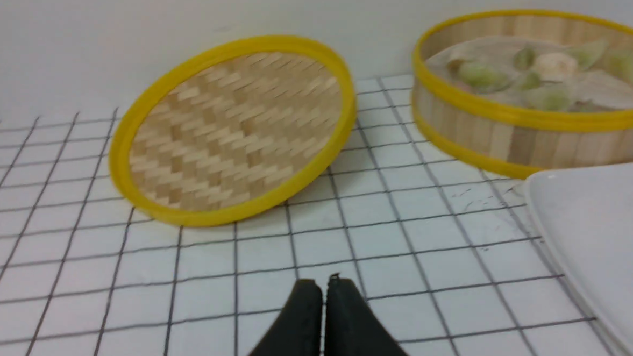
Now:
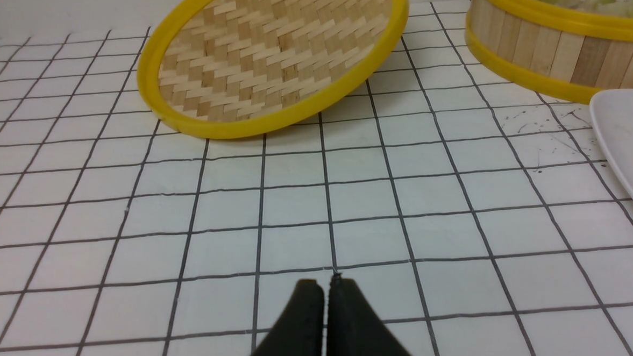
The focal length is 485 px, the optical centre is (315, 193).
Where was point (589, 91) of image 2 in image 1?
[524, 170]
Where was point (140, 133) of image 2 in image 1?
[115, 222]
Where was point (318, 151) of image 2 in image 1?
[286, 234]
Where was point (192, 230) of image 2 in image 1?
[172, 321]
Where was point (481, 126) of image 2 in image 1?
[432, 204]
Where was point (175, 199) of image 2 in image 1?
[154, 289]
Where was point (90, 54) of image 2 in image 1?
[60, 139]
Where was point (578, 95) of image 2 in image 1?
[516, 172]
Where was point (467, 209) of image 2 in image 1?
[424, 289]
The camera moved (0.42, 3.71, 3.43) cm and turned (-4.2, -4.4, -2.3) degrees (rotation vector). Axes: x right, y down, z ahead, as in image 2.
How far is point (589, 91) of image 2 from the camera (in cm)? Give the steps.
Same point in image 1: (524, 170)
Lens distortion: small
Corrected for the turn = (524, 170) rotated by (4.2, 4.4, 2.3) degrees = (573, 142)
Shift in y = 142 - 91 = 51 px
Pixels from centre = 142 - 193 = -51 px
Depth = (focal length * move down - pixels from centre * move ahead) / shift = (485 * 3.71 - (-51) * 3.43) / 51 = (1799.35 - (-174.93)) / 51 = 1974.28 / 51 = 38.7 cm
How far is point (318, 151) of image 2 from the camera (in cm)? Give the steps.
Same point in image 1: (286, 234)
Lens distortion: small
Corrected for the turn = (286, 234) rotated by (4.2, 4.4, 2.3) degrees = (322, 198)
Shift in y = 198 - 151 = 47 px
Pixels from centre = 198 - 193 = 5 px
Depth = (focal length * move down - pixels from centre * move ahead) / shift = (485 * 3.71 - 5 * 3.43) / 47 = (1799.35 - 17.15) / 47 = 1782.2 / 47 = 37.9 cm
